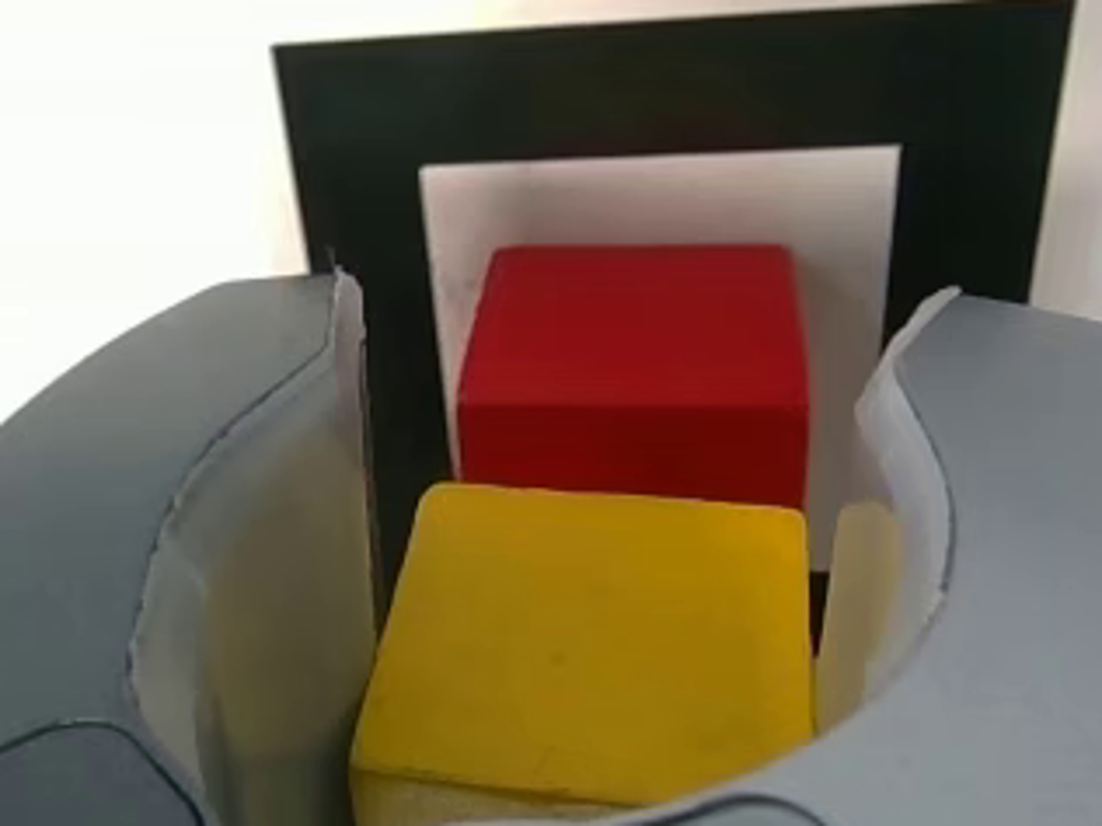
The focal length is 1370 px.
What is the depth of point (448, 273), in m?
0.194
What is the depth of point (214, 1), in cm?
17.7
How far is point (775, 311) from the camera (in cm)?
16.7
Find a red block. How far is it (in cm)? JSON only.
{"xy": [622, 367], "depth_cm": 16.0}
